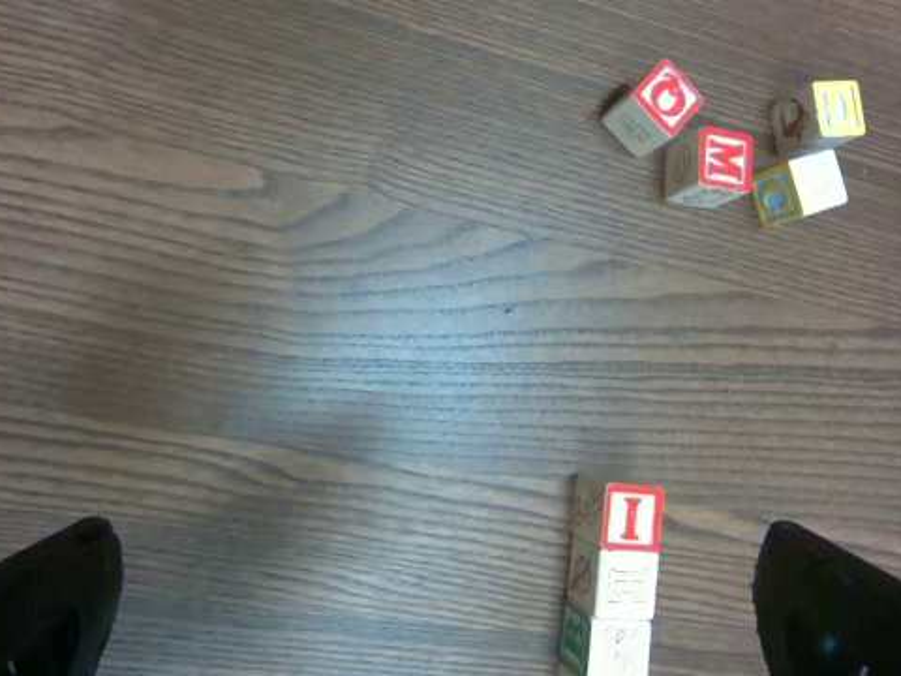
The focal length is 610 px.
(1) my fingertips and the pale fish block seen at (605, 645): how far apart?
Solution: 21.9 cm
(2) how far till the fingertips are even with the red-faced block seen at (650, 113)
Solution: 24.1 cm
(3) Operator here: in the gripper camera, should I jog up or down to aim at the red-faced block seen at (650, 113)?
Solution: Up
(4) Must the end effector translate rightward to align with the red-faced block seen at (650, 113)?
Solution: Yep
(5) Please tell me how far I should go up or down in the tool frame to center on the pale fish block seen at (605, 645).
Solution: Down: 17.0 cm
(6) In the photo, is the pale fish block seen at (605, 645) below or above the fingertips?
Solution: Below
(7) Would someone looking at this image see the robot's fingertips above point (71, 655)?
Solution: Yep
